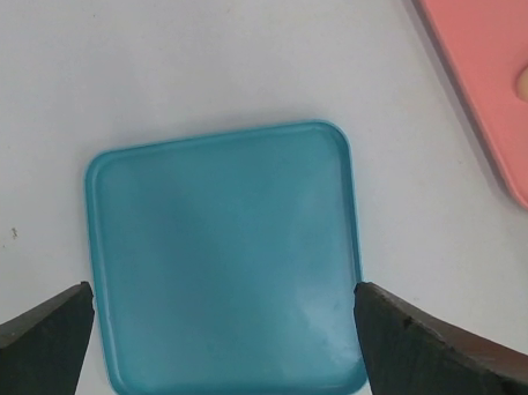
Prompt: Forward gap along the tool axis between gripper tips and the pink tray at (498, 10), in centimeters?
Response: Still 20.0 cm.

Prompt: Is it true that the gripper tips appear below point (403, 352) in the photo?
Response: No.

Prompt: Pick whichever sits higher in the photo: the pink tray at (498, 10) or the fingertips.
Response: The pink tray at (498, 10) is higher in the photo.

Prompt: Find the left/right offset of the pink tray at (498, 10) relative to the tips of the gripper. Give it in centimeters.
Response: It's 17.0 cm right.

